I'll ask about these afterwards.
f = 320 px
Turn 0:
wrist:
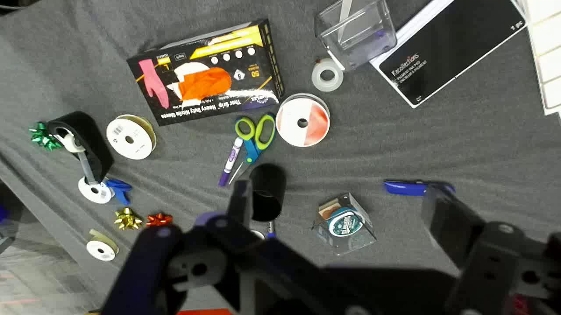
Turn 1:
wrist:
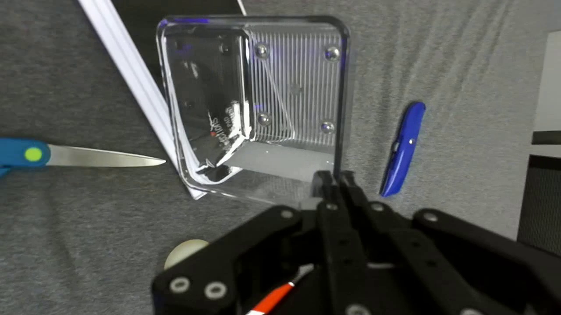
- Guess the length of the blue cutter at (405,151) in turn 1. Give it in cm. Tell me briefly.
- It's 14.1cm long.
